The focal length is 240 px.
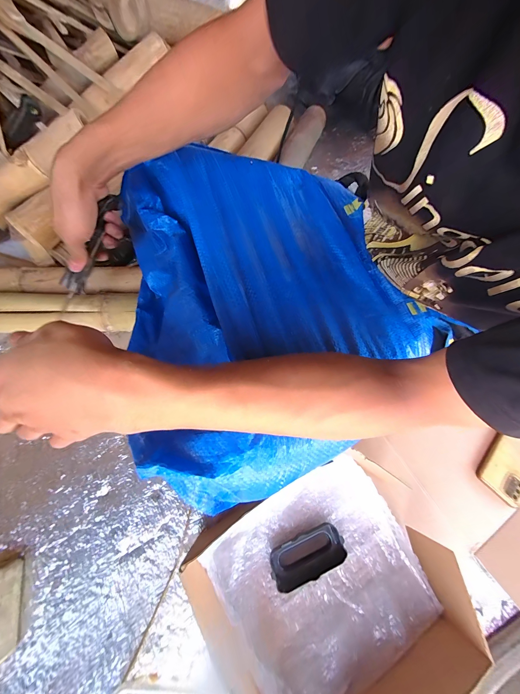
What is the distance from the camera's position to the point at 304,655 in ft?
1.043

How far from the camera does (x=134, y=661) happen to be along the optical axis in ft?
1.053

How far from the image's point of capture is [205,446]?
0.211m

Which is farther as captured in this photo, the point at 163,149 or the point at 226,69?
the point at 163,149

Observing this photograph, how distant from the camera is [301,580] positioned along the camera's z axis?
0.339m

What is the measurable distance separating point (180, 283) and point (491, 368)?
30.7cm

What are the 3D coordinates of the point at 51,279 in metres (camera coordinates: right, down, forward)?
(-0.388, -0.126, 0.449)

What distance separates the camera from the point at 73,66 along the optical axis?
485 millimetres

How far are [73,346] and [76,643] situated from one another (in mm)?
460

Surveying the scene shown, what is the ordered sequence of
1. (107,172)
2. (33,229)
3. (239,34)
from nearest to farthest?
(239,34) < (107,172) < (33,229)

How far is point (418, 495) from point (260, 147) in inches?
33.77

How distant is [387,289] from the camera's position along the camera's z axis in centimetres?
35.8

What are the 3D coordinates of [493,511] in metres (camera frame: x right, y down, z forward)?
(0.413, 0.290, 0.427)

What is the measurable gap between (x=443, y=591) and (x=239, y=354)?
0.408 m

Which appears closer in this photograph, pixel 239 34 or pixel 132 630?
pixel 239 34

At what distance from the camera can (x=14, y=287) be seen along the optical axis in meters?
0.442

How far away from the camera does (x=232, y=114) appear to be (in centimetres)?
29.9

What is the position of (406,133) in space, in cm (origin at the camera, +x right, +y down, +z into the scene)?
(13.2, -19.2, 21.8)

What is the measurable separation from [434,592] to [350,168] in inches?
36.68

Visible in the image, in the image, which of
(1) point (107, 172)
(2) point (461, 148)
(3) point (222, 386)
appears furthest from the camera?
(1) point (107, 172)

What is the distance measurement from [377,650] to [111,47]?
1.156 meters

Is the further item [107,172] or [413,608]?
[413,608]

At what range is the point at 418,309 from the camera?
0.344m
